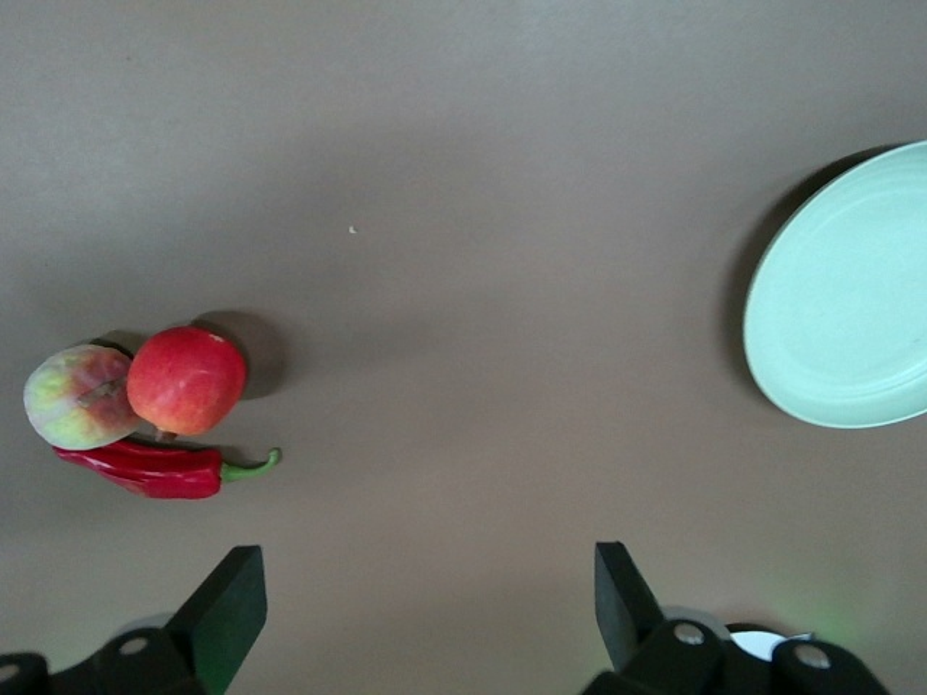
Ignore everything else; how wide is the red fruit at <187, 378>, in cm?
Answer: 7.5 centimetres
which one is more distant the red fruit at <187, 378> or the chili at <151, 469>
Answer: The chili is deeper.
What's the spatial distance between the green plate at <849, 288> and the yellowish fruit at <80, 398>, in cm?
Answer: ~57.3 centimetres
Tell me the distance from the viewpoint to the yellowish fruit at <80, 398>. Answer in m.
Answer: The depth is 0.392 metres.
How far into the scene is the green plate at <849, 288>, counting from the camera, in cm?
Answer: It's about 42.7 centimetres away.
